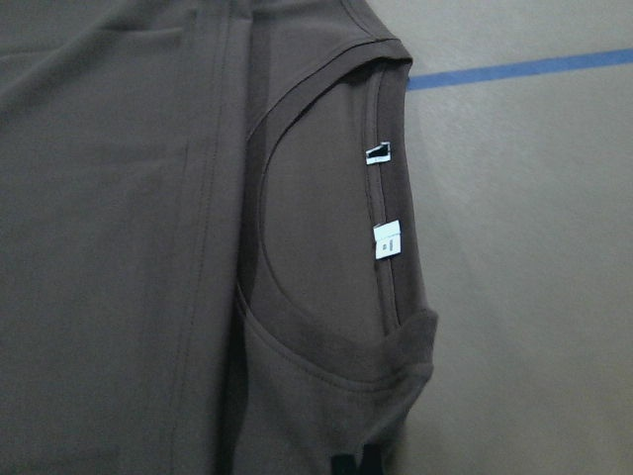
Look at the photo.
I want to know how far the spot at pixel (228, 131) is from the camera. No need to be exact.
Its depth is about 10 inches.
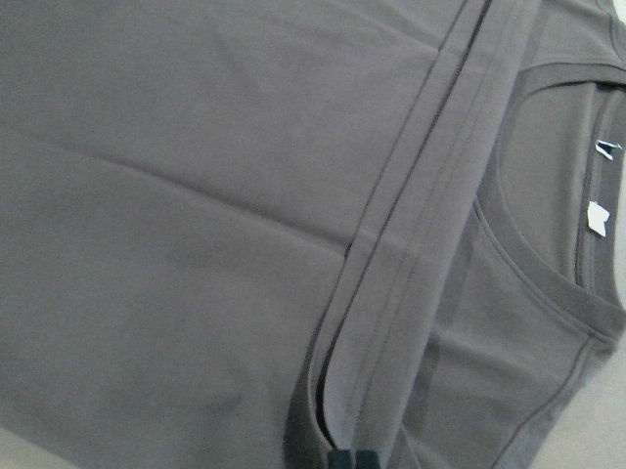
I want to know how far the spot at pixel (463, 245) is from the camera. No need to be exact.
Its depth is about 10 inches.
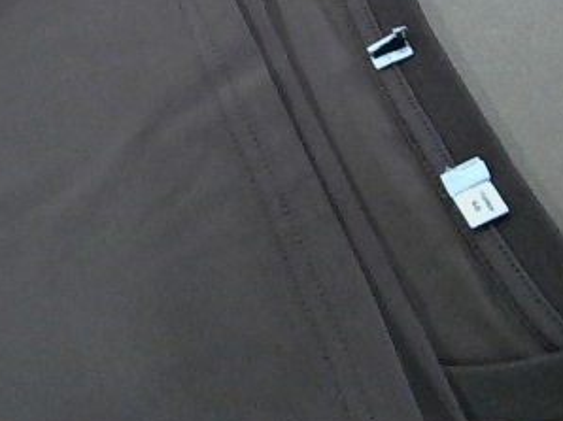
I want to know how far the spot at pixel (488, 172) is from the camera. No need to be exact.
Its depth is about 10 inches.
